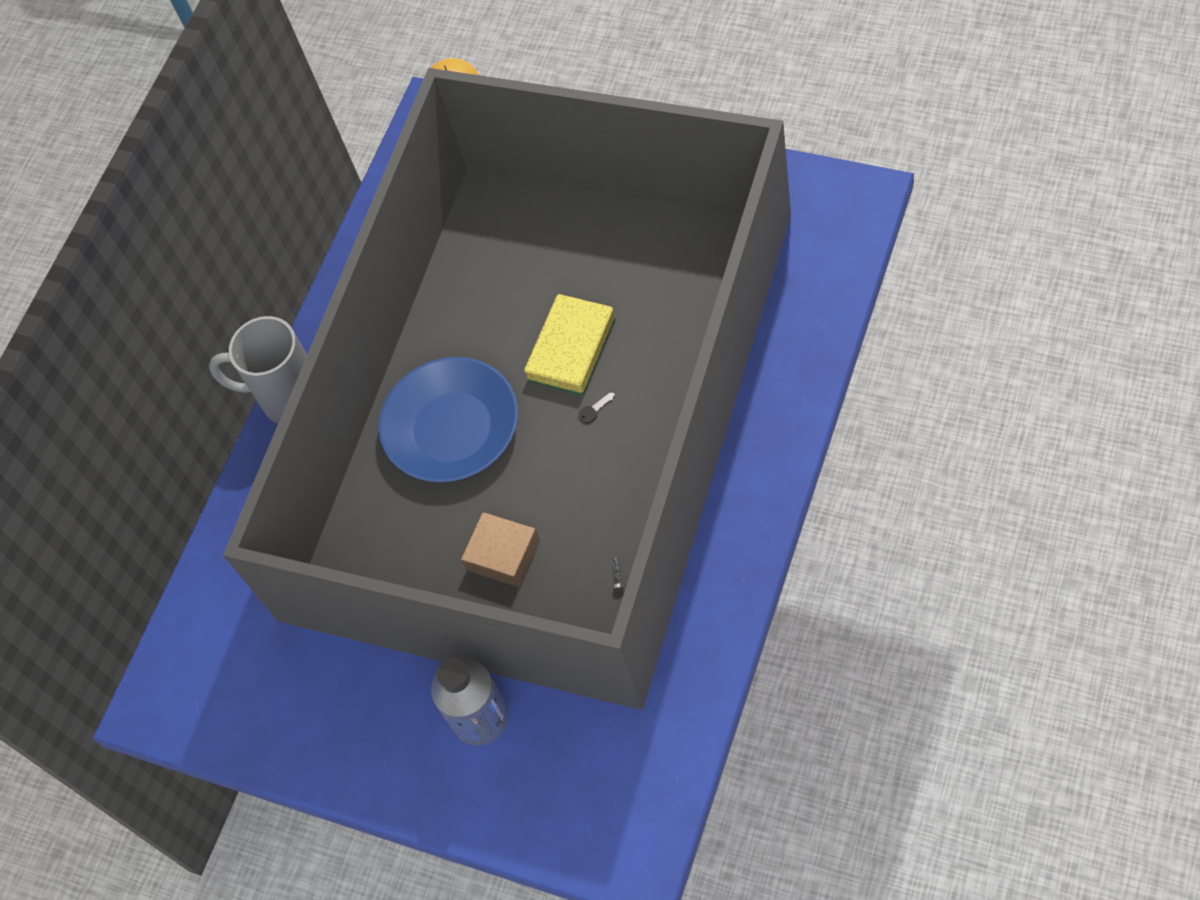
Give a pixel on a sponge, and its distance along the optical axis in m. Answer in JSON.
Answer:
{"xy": [570, 344], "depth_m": 1.885}

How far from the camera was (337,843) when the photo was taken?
2.462 m

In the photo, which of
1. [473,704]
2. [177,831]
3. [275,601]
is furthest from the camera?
[177,831]

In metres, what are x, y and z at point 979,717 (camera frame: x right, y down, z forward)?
(0.526, 0.371, 2.412)

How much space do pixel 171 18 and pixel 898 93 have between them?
4.446 feet

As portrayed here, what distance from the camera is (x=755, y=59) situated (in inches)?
118.12

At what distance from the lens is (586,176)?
6.520 feet

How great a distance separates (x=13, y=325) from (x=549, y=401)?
1.446 m

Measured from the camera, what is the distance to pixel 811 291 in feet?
6.251

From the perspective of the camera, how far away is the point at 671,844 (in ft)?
5.402

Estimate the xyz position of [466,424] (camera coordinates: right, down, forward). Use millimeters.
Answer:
(-144, -28, 1883)

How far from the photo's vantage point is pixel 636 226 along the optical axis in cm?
197.5

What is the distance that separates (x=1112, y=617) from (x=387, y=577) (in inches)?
44.95

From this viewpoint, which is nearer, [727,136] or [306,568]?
[306,568]

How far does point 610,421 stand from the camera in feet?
6.113

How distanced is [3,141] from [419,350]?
1575mm

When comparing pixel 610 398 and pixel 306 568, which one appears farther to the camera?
pixel 610 398

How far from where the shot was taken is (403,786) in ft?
5.615

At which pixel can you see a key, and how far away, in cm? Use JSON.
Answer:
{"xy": [594, 409], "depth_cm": 186.9}
